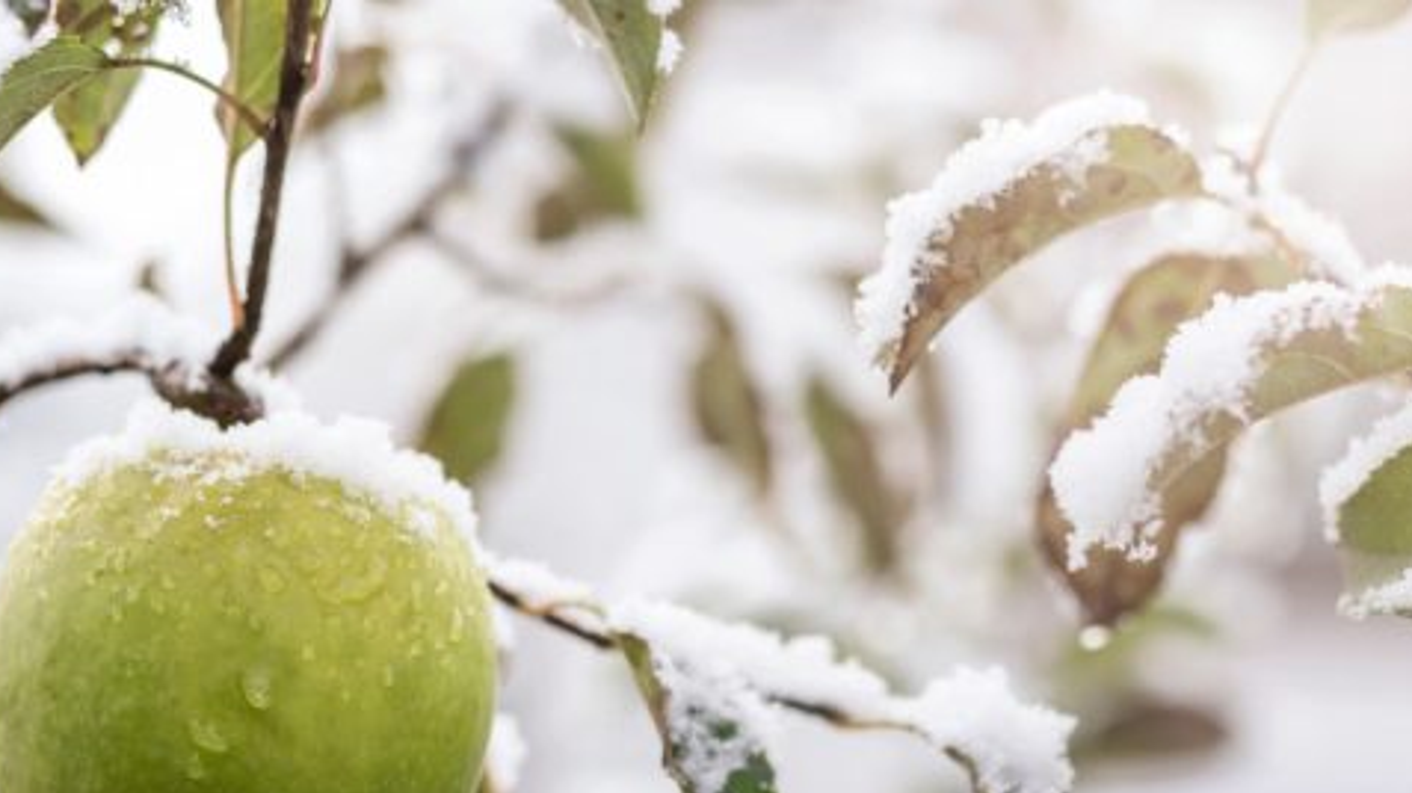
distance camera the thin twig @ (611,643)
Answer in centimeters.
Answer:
48.9 centimeters
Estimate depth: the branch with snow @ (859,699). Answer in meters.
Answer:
0.497 meters
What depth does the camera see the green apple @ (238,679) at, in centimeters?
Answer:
45.6 centimeters
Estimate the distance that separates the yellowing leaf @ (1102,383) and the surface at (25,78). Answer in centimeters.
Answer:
18.8 centimeters
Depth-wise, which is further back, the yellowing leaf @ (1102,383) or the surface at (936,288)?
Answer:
the yellowing leaf @ (1102,383)
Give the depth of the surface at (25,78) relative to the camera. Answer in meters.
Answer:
0.440 meters
